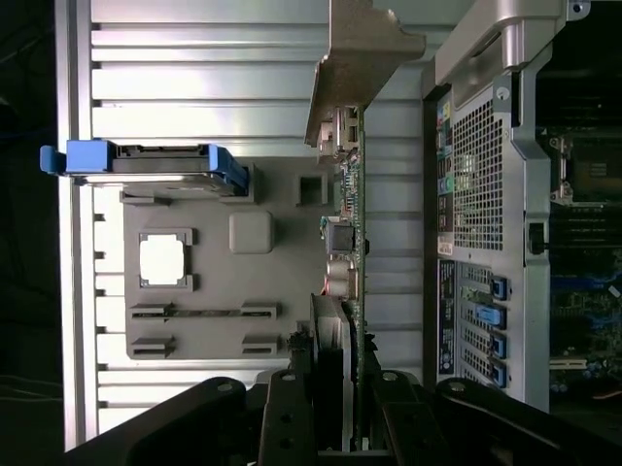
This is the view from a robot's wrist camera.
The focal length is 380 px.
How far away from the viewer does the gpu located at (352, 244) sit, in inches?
5.5
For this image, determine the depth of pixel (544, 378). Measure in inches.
9.5
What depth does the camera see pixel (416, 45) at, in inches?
3.8
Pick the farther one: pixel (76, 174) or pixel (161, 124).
pixel (161, 124)
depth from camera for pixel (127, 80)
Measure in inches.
15.8
